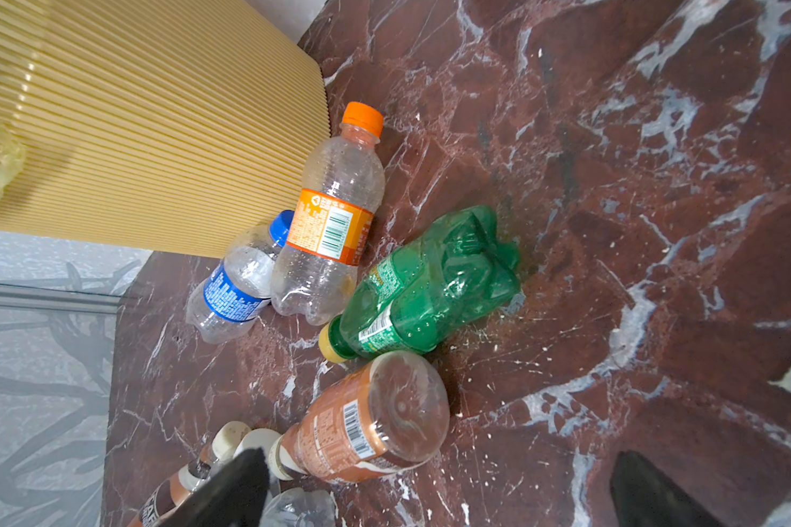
If someone said the green bottle near [445, 279] is farther from the camera than the brown bottle near [189, 477], would they be wrong or right?
Wrong
Suppose a check flags an error unless the brown bottle near [189, 477] sits right of the gripper from the camera's view. Would the check pass?
No
A helper must lay a rope straight from the camera to one object. Which requires the longest rope, the green bottle near [445, 279] or the brown bottle near [189, 477]?
The brown bottle
Which would a vertical shutter slit moving right-to-left across the frame expose first, the brown bottle near [189, 477] or the green bottle near [445, 279]?
The green bottle
